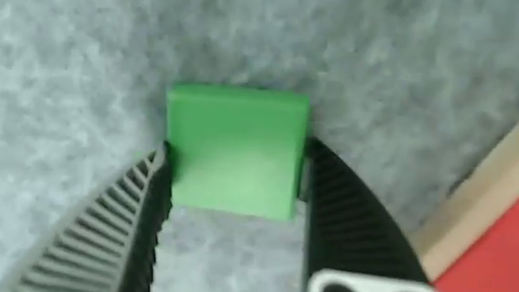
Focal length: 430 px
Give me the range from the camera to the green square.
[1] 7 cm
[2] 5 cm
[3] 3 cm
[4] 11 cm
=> [4] 11 cm
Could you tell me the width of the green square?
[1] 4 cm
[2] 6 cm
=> [1] 4 cm
